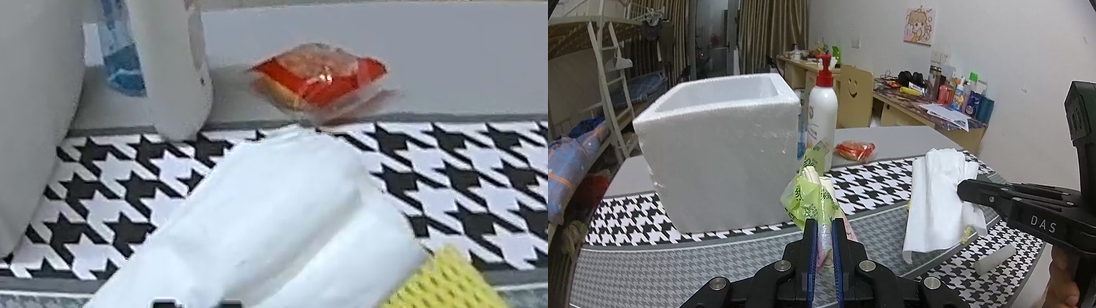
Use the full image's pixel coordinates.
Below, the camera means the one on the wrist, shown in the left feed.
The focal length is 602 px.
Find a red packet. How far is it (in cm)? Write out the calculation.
Position in the image: (316, 76)
Endpoints: (263, 96), (383, 63)
Apparent size = sqrt((383 - 263)^2 + (96 - 63)^2) = 124 px
Real size: about 8.0 cm
Distance = focal length * real size / apparent size = 602 * 8.0 / 124 = 38.8 cm
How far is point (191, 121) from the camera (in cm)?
35.9
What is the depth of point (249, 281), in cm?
12.8
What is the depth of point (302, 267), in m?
0.129
